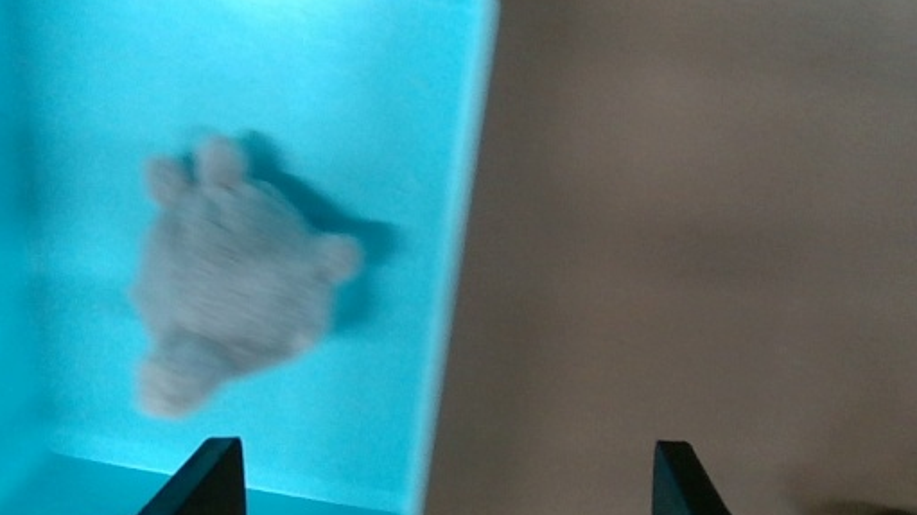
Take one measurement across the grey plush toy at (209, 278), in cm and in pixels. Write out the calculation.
True span ≈ 8.8 cm
Opposite edges: (140, 270), (332, 294)
Span in pixels = √((332 − 140)² + (294 − 270)²) = 193 px
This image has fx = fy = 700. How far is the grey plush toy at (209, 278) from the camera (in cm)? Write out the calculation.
Distance from the camera = focal length × true span / span in pixels = 700 × 8.8 / 193 = 31.9 cm
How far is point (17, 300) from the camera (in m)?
0.362
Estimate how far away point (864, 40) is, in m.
0.306
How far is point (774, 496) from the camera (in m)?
0.391
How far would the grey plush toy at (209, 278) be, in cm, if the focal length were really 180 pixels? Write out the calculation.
Distance from the camera = focal length × true span / span in pixels = 180 × 8.8 / 193 = 8.2 cm
